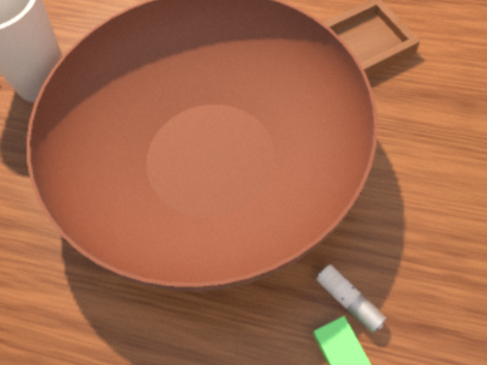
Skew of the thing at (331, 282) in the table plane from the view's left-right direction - 47°
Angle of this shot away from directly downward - 27°
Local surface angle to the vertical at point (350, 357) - 90°
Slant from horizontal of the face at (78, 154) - 35°
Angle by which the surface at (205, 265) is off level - 33°
